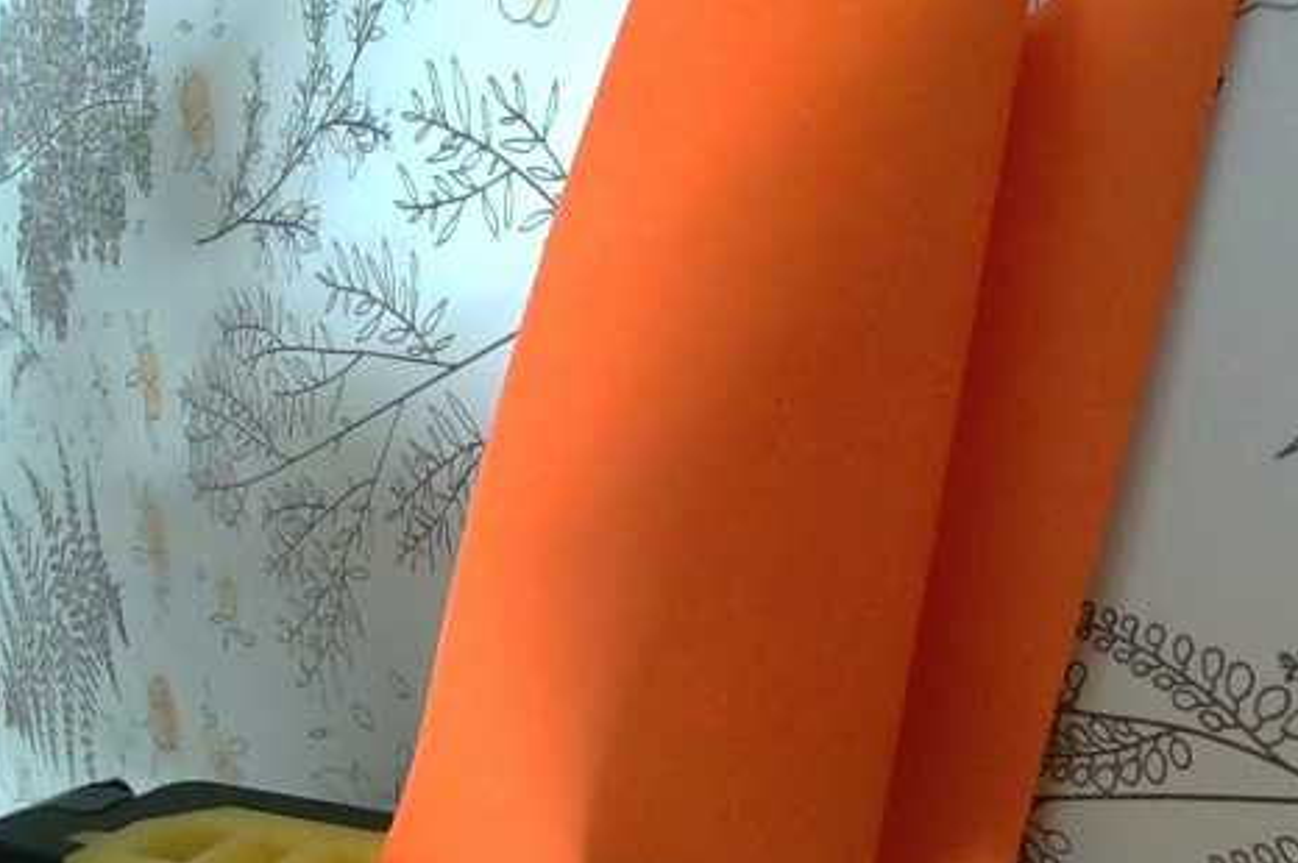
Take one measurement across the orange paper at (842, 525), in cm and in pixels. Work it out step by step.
Physical size ≈ 5.2 cm
Edges: (493, 429), (1076, 590)
Apparent size = √((1076 - 493)² + (590 - 429)²) = 605 px
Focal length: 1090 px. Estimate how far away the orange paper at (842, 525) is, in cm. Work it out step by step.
Distance from the camera = focal length · physical size / apparent size = 1090 · 5.2 / 605 = 9.4 cm
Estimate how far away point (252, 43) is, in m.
0.18
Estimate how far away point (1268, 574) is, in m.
0.08
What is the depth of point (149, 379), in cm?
23.4
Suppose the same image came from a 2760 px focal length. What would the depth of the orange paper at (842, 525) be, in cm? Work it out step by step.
Distance from the camera = focal length · physical size / apparent size = 2760 · 5.2 / 605 = 23.7 cm
